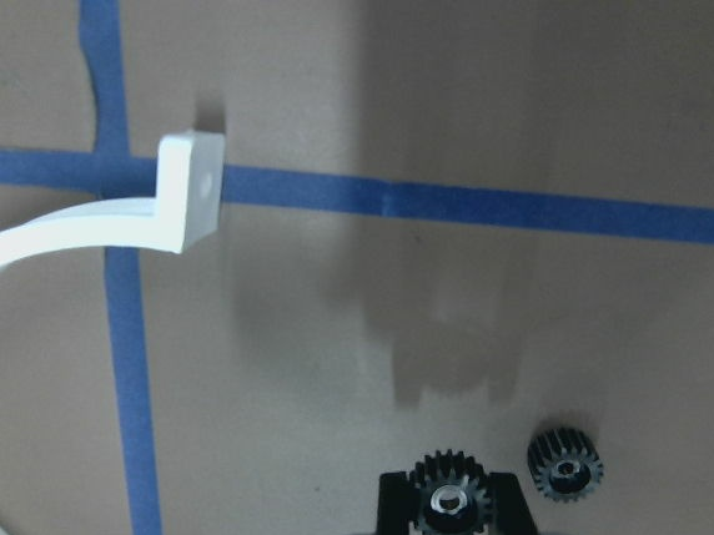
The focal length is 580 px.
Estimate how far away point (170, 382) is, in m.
0.176
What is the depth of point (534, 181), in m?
0.155
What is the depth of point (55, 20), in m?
0.137
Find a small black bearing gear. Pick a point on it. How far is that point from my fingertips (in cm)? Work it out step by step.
Where the fingertips would meet: pixel (447, 509), depth ≈ 16.0 cm
Small black bearing gear: pixel (567, 468), depth ≈ 18.3 cm
Forward = object depth - fingertip depth = 18.3 - 16.0 = 2.3 cm
Right of the fingertips ≈ 4.0 cm
Down from the fingertips ≈ -0.5 cm
Distance = √(forward² + right² + down²) = √(2.3² + 4.0² + (-0.5)²) = 4.6 cm
